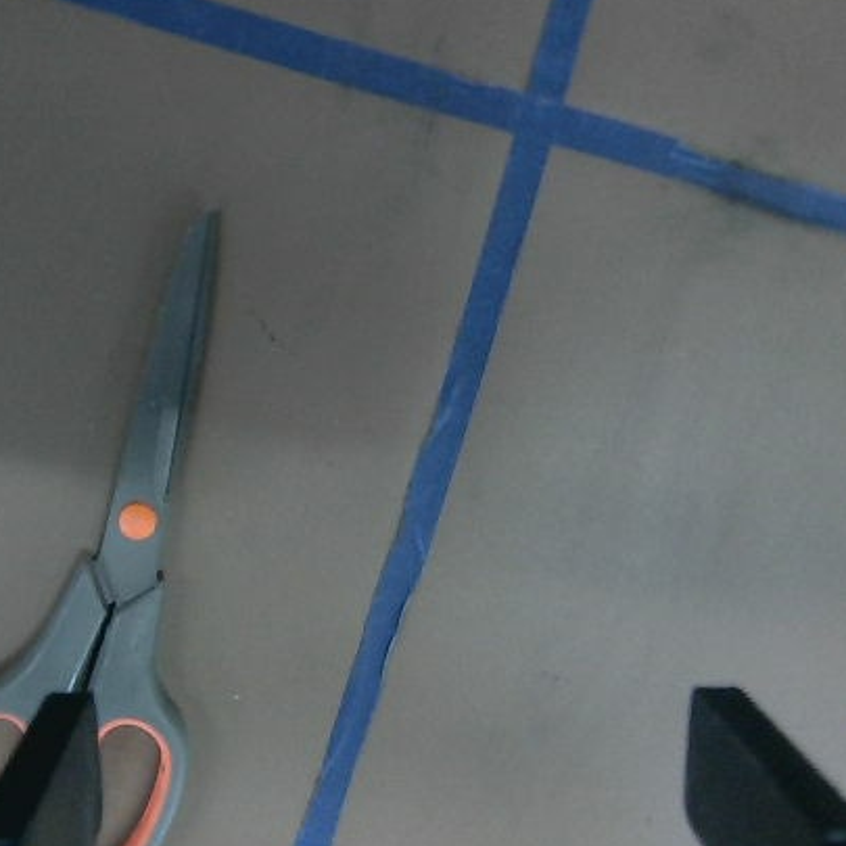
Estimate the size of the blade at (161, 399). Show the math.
Real size ≈ 9.7 cm
Opposite edges: (120, 603), (197, 222)
Apparent size = √((197 - 120)² + (603 - 222)²) = 389 px
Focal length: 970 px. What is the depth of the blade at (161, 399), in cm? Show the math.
Distance from the camera = focal length × real size / apparent size = 970 × 9.7 / 389 = 24.2 cm
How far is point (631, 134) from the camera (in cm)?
23.5
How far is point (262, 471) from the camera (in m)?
0.251
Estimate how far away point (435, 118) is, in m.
0.232
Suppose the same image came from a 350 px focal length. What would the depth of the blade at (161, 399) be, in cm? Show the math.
Distance from the camera = focal length × real size / apparent size = 350 × 9.7 / 389 = 8.7 cm
